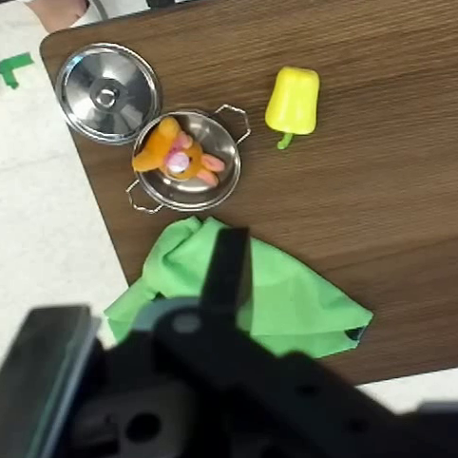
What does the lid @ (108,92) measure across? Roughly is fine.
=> 9 centimeters
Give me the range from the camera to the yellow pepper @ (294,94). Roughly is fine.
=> 59 centimeters
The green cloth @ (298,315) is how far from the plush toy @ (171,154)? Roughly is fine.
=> 21 centimeters
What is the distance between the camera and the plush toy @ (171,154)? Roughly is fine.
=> 63 centimeters
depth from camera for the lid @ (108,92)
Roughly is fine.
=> 65 centimeters
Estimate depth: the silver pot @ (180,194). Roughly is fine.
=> 68 centimeters
